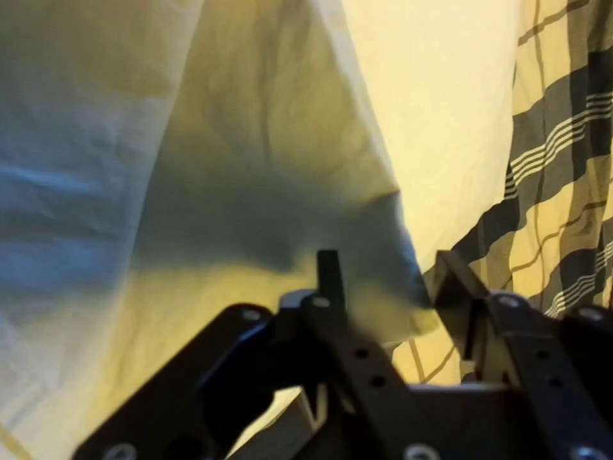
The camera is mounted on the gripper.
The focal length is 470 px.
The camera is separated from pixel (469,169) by 32 centimeters.
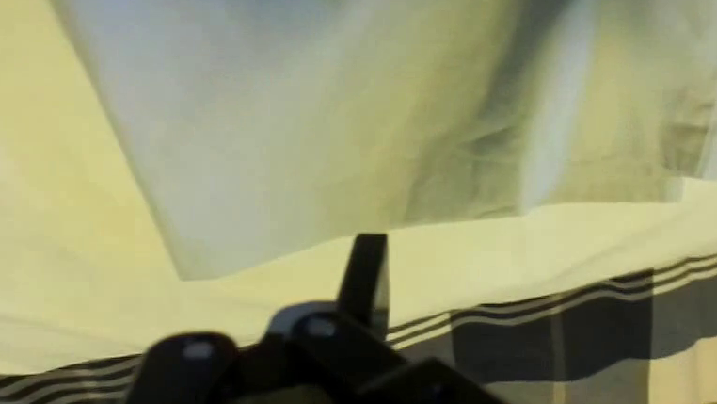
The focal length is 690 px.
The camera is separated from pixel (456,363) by 47 centimeters.
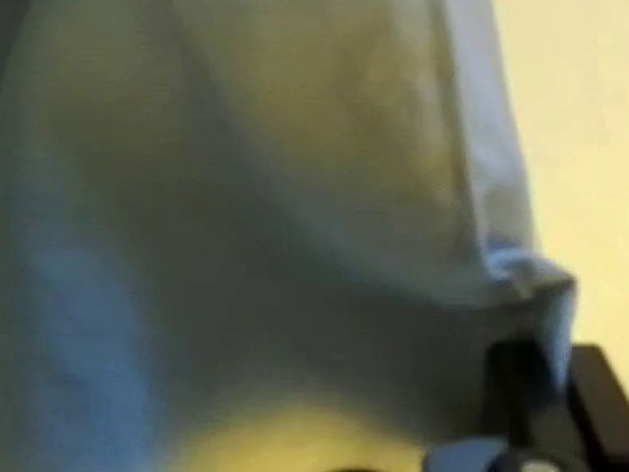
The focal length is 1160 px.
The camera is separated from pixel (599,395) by 15 centimeters.
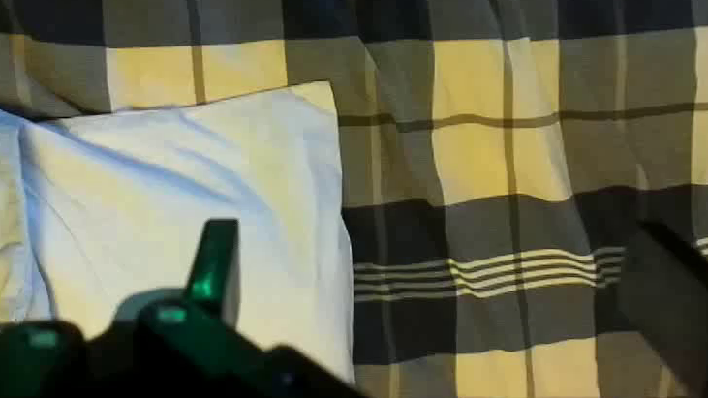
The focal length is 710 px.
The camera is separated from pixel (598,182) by 70 centimeters.
